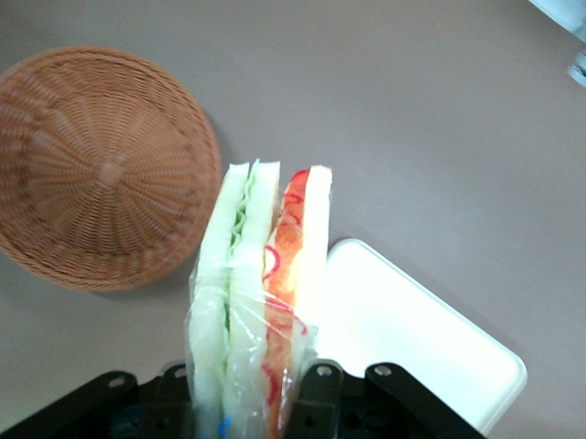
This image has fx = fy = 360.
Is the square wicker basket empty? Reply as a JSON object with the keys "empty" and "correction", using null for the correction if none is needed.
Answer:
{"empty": true, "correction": "The wicker basket is round, not square."}
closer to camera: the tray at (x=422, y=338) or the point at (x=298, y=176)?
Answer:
The point at (x=298, y=176)
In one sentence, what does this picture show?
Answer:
A black gripper holds a sandwich in clear plastic wrapping over a plain grey surface, with a round brown wicker basket and a white tray nearby.
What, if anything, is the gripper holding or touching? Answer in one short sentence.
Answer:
It is holding a sandwich in clear plastic wrapping.
